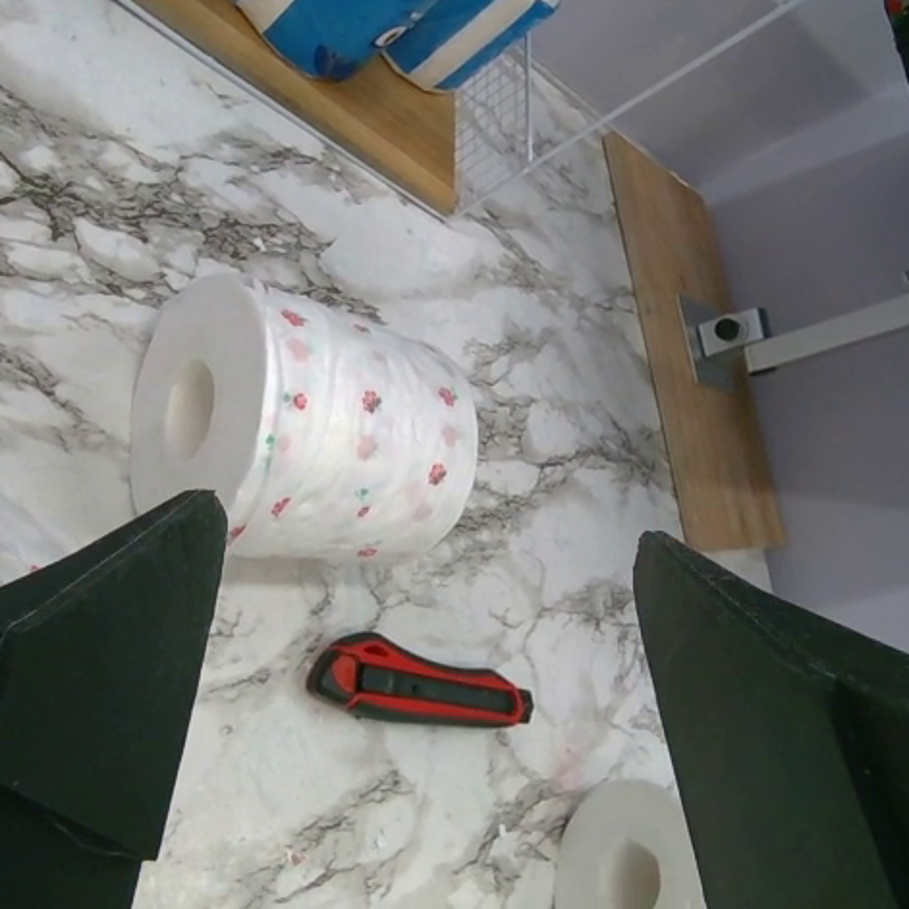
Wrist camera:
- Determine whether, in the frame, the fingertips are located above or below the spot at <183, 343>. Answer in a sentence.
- The fingertips appear below the spot at <183, 343> in the frame.
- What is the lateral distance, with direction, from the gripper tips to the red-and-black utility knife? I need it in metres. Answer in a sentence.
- The side offset from the fingertips to the red-and-black utility knife works out to 0.037 m left.
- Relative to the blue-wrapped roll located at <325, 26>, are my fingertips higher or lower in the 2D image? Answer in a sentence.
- In the 2D image, the fingertips appear lower than the blue-wrapped roll located at <325, 26>.
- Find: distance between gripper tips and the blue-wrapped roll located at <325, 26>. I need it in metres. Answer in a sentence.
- Measured from the fingertips, the blue-wrapped roll located at <325, 26> is 0.381 m away.
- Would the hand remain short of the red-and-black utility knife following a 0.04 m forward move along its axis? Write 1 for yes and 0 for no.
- 1
